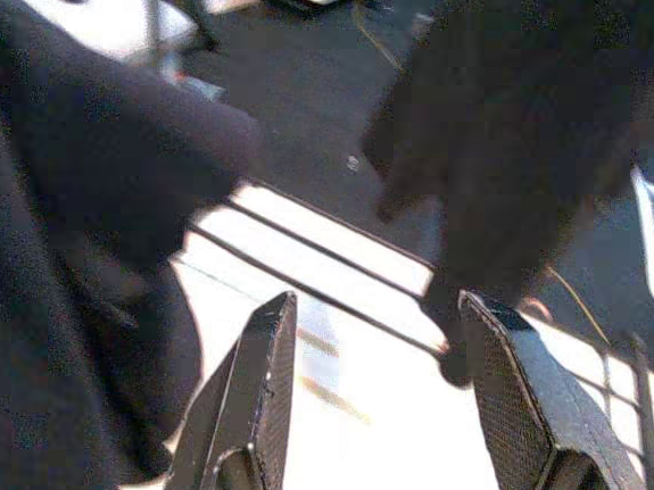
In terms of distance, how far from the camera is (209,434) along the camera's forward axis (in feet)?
0.231

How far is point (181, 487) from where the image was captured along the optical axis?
6.4 centimetres

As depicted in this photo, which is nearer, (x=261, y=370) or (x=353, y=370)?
(x=261, y=370)

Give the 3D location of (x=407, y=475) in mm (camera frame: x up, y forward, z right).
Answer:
(-403, 804, 141)

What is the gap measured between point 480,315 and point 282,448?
0.048m

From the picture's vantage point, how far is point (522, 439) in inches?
2.94

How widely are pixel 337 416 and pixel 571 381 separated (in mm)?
820

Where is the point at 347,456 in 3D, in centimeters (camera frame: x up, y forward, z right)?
(-36.9, 80.7, 3.6)

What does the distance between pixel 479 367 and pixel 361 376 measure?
0.831m

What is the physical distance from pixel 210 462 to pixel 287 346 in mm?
33

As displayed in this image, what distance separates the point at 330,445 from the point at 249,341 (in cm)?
79.9

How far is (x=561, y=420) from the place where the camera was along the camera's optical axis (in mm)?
70

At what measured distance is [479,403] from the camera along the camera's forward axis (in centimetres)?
9.8

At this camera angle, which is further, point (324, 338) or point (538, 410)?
point (324, 338)

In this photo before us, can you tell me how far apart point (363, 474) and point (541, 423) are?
812 mm

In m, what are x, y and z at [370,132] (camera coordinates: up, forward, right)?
(0.186, 0.764, 0.071)

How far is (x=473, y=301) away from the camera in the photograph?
10.3 centimetres

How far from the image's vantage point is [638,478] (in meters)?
0.064

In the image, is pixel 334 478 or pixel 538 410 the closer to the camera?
pixel 538 410

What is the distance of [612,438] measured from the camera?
0.069 metres

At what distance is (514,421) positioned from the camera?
0.255 feet
